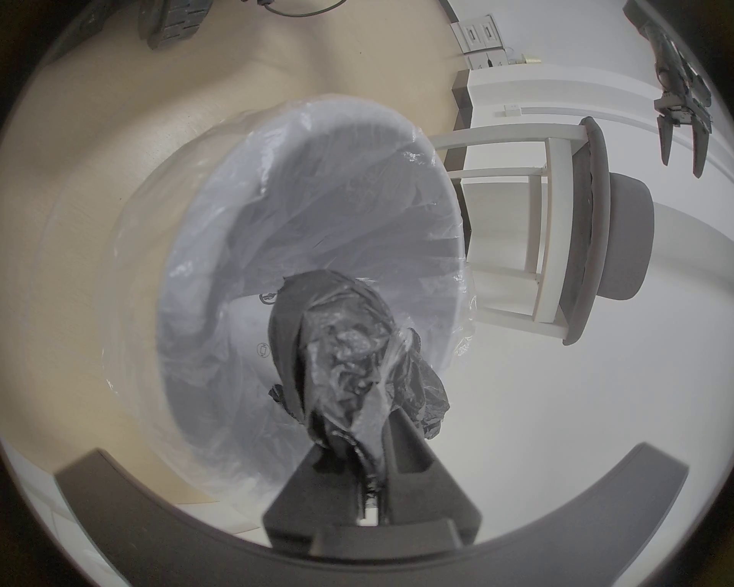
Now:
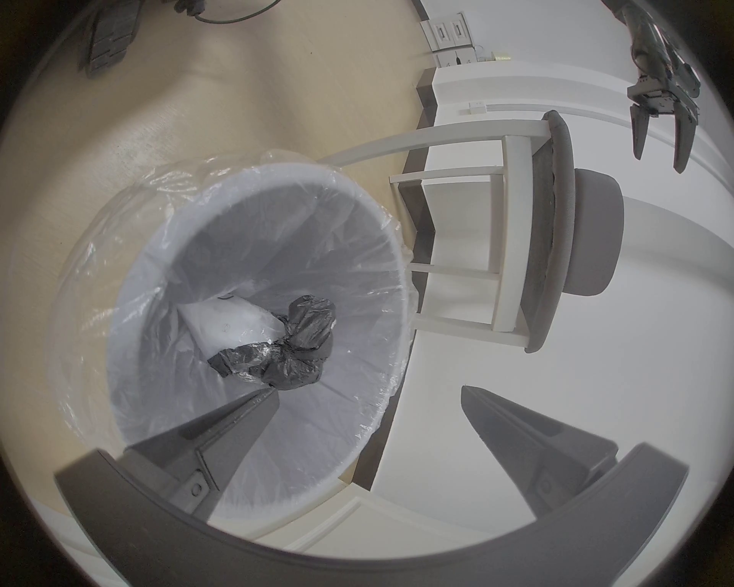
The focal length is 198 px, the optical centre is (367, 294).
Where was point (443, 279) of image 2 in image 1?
[480, 277]
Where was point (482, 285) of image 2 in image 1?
[518, 284]
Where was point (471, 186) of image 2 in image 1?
[509, 186]
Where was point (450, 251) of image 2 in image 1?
[487, 250]
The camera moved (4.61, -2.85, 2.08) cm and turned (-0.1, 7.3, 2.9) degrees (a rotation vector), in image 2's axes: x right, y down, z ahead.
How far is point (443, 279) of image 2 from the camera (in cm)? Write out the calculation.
In image 1: (480, 277)
Lens distortion: too large to triangulate
Depth: about 80.9 cm
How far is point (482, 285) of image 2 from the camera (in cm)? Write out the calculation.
In image 1: (518, 284)
Lens distortion: too large to triangulate
Depth: about 72.3 cm
